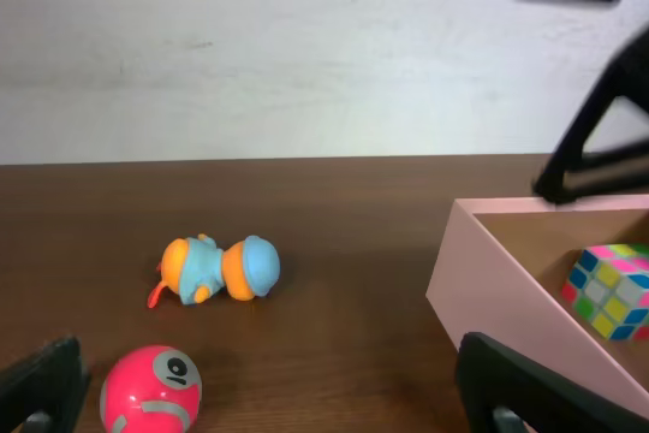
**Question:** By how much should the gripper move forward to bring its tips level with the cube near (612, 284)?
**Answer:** 7.3 inches

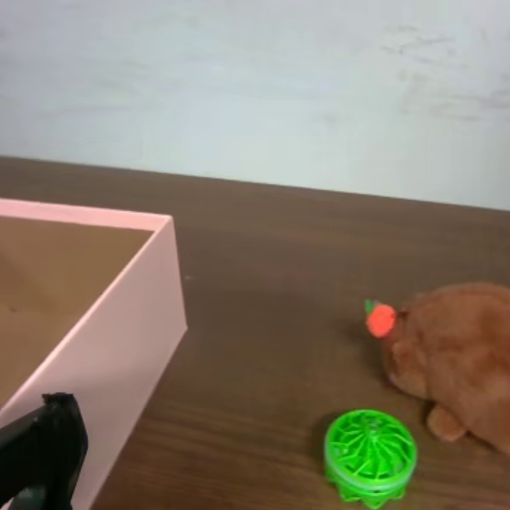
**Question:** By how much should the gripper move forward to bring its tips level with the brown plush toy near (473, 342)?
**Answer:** 6.1 inches

